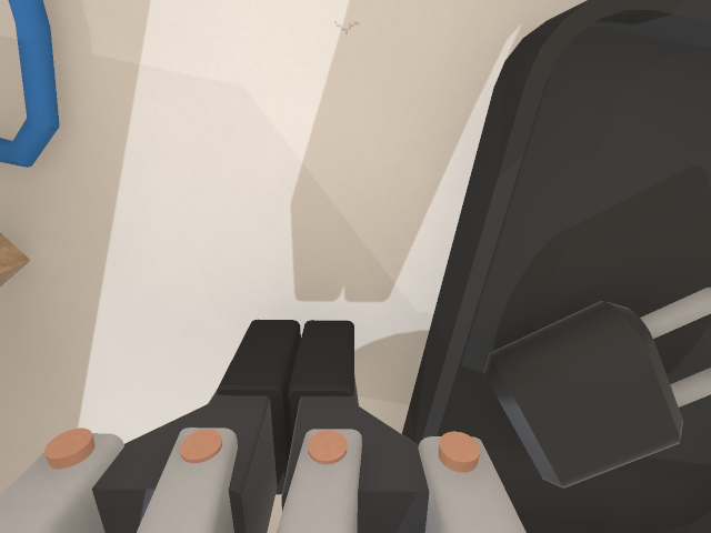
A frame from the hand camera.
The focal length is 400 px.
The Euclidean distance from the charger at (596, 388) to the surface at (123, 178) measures 0.10 meters.
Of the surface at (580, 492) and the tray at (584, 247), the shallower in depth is the tray at (584, 247).
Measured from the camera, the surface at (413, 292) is 0.09 meters away.
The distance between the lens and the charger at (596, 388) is 0.07 meters.
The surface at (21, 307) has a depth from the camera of 0.09 meters.
